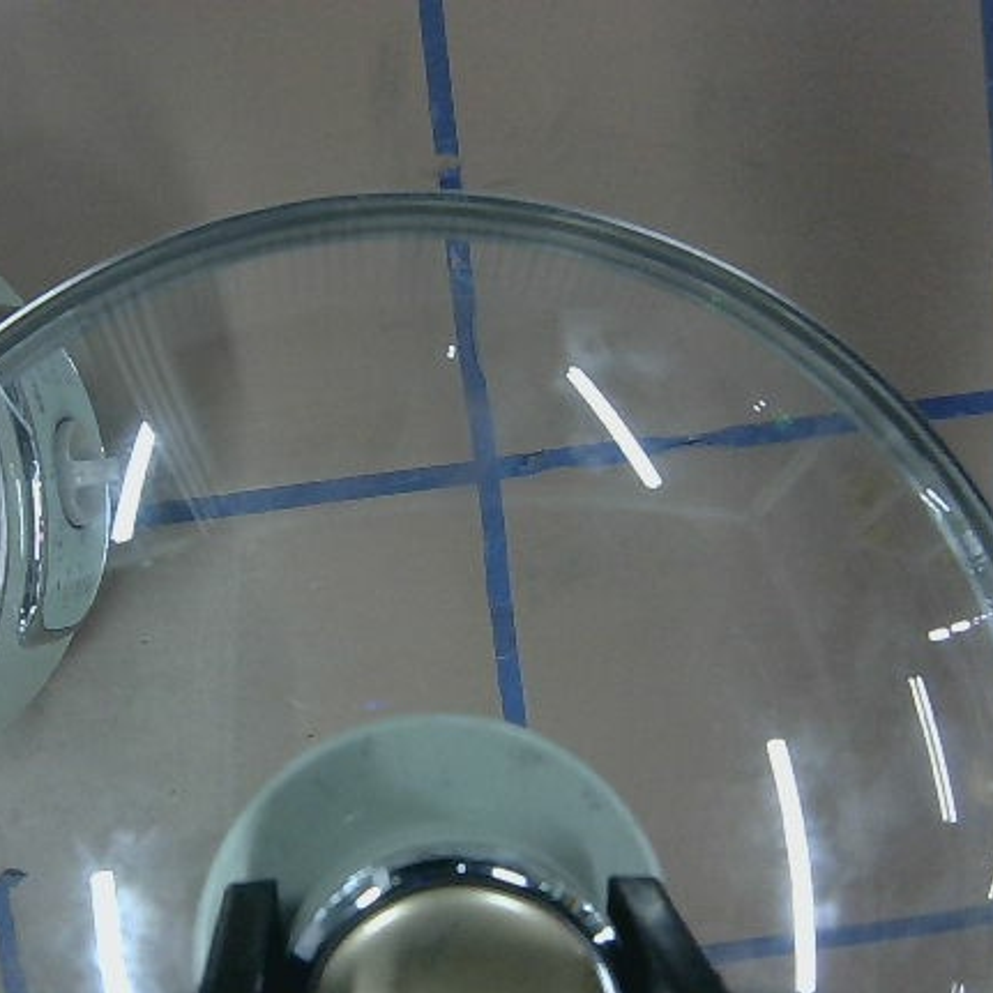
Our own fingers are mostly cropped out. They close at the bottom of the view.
Q: Estimate how much forward motion is left before the fingertips come level with the lid near (395, 455). (in mm)
A: The lid near (395, 455): 316 millimetres.
Q: Please check if the fingers are aligned to the lid near (395, 455) within 40 millimetres. Answer yes or no.
A: no
